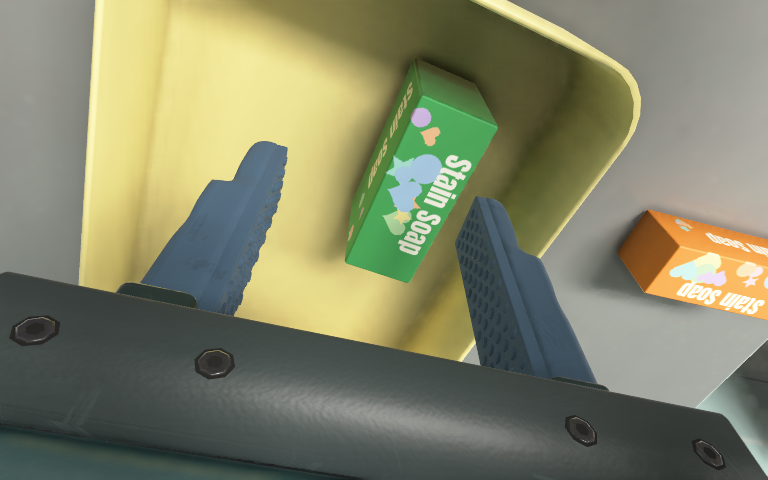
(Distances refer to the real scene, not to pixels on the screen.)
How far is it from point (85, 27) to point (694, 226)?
34.9 centimetres

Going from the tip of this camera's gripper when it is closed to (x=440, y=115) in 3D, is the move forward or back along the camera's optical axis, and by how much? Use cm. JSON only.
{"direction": "forward", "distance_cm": 3.3}

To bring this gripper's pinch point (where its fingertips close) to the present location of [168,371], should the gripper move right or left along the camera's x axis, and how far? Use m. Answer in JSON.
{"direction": "left", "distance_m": 0.023}

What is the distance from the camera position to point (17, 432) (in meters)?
0.046

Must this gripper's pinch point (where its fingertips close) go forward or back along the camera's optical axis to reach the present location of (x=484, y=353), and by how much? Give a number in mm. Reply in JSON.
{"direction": "back", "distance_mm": 36}

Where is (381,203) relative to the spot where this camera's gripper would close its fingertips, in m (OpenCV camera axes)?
(0.001, -0.002, 0.056)

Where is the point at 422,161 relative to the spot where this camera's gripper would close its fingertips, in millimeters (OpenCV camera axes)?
(19, -19, 44)

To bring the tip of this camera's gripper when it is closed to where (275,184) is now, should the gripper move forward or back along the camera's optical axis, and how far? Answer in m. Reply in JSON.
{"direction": "back", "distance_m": 0.027}

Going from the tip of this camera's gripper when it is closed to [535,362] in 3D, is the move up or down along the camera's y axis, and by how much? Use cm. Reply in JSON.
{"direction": "down", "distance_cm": 3.9}

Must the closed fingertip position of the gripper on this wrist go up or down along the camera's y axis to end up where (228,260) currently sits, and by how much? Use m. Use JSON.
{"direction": "down", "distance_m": 0.018}

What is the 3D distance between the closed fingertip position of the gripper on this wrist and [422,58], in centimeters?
11.2

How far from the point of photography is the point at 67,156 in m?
0.266

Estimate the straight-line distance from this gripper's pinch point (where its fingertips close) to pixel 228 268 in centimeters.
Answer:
7.0

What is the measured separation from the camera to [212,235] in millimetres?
97

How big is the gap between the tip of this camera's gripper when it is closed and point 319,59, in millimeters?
114

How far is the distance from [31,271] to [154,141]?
0.484 feet

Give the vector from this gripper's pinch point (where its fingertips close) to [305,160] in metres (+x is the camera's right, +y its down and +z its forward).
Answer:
(-0.042, -0.031, 0.111)

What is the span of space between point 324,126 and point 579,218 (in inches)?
6.46

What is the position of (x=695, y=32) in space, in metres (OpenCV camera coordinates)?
(0.152, -0.101, 0.226)

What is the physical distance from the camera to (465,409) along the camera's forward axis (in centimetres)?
6.3
